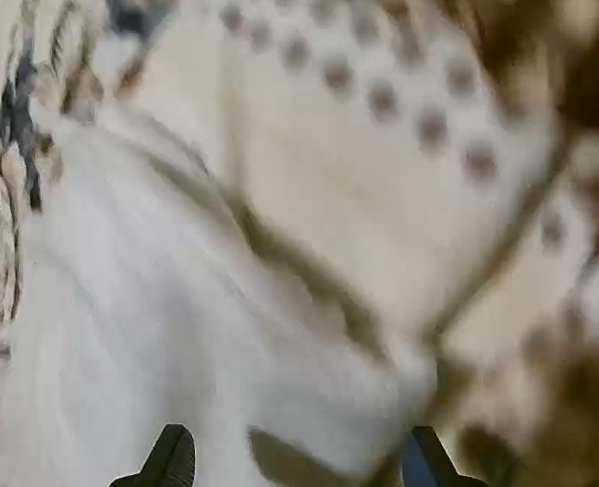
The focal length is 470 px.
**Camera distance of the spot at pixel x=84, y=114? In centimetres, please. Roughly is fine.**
Close to 27 centimetres.

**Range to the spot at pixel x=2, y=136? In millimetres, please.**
Estimated at 364 millimetres.

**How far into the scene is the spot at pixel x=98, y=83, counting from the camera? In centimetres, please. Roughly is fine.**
That's 26 centimetres.

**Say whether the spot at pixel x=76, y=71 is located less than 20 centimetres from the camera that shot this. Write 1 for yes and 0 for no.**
0

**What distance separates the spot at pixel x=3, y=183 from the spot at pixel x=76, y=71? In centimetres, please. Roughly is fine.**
About 14 centimetres apart.

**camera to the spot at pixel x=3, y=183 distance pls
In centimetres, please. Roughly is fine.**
35 centimetres, roughly.

